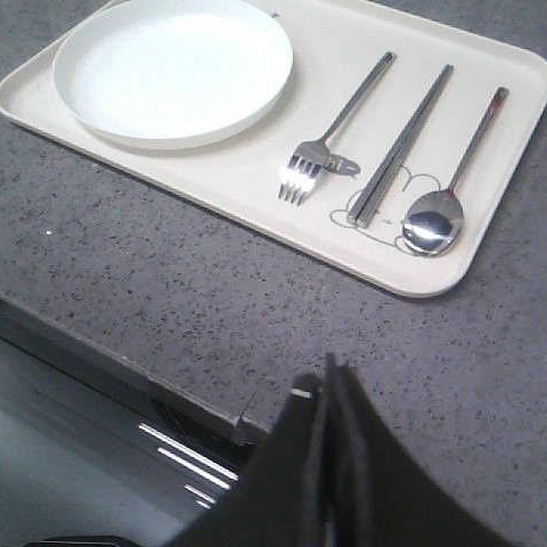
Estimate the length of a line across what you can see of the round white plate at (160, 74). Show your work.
Actual span: about 18.0 cm
Opposite edges: (52, 74), (288, 74)
Span in the image = 288 - 52 = 236 px
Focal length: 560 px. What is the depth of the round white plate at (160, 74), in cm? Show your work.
Depth = focal length * actual span / span in the image = 560 * 18.0 / 236 = 42.7 cm
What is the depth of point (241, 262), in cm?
35.9
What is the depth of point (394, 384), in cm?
31.3
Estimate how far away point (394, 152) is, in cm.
41.3
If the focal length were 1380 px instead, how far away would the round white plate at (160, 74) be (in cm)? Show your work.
Depth = focal length * actual span / span in the image = 1380 * 18.0 / 236 = 105.3 cm
